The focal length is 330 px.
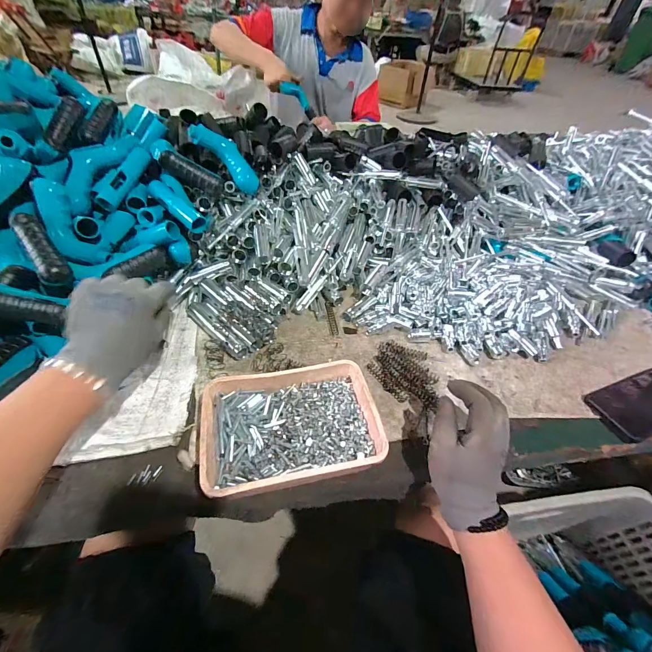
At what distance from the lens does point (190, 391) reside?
0.438 meters

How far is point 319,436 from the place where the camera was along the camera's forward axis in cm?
39.8

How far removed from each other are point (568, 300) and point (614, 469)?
2.016 ft

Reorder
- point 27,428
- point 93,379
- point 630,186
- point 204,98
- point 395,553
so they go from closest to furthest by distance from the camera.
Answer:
1. point 27,428
2. point 93,379
3. point 395,553
4. point 630,186
5. point 204,98

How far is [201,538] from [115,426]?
22.29 inches

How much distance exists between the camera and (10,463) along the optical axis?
26.3 centimetres

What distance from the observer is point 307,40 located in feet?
4.216

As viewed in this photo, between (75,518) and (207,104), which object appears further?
(207,104)

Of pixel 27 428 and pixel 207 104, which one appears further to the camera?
pixel 207 104

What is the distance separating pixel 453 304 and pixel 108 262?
553 mm

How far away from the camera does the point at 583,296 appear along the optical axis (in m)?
0.634

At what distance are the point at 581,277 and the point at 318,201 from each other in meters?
0.544

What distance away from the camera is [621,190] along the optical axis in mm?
679

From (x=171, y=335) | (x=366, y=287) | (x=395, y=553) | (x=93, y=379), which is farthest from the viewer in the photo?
(x=366, y=287)

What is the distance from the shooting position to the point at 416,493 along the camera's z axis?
18.35 inches

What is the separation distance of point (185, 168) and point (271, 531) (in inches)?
34.65

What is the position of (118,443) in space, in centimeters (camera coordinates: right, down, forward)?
(-24.1, 13.5, 37.9)

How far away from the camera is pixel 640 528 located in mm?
668

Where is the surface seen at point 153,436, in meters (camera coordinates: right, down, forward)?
(-0.208, 0.134, 0.395)

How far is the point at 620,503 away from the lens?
0.701 meters

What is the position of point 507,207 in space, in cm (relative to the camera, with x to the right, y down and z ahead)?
(37.6, -24.5, 67.7)

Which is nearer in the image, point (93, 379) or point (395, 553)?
point (93, 379)

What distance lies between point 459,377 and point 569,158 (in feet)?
2.116
